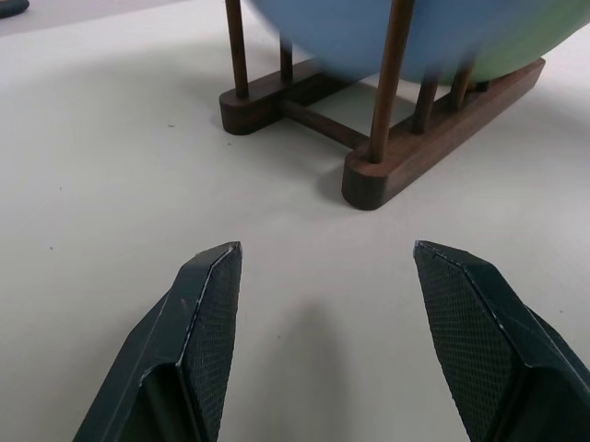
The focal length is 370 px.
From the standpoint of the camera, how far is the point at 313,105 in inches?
9.81

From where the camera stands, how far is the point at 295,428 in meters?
0.102

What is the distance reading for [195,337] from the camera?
6.5cm

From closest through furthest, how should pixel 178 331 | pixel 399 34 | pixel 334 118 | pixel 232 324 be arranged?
pixel 178 331
pixel 232 324
pixel 399 34
pixel 334 118

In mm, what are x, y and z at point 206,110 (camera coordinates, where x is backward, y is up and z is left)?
(-251, 77, 61)

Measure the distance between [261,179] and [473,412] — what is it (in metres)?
0.148

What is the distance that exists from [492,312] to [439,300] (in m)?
0.023

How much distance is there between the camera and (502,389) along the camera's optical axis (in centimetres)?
6.2

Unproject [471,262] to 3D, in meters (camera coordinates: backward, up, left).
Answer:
(-0.079, -0.009, -0.039)

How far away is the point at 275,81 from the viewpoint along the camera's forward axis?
0.758 ft

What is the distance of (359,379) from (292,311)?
1.32 inches

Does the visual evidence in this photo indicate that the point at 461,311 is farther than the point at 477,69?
No

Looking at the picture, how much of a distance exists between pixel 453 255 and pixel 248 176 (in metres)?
0.133

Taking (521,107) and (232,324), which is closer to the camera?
(232,324)

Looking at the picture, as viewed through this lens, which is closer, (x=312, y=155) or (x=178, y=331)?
(x=178, y=331)

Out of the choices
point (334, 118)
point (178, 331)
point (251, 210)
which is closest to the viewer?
point (178, 331)

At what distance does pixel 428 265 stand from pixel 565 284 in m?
0.087

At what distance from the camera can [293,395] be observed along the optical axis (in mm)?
110

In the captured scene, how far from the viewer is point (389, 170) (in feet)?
0.544

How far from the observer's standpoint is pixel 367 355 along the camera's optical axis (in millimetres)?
120

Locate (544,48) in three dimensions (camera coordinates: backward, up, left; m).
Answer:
(-0.192, 0.093, -0.133)

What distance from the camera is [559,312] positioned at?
13.3 cm

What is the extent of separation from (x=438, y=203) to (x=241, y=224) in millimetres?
98
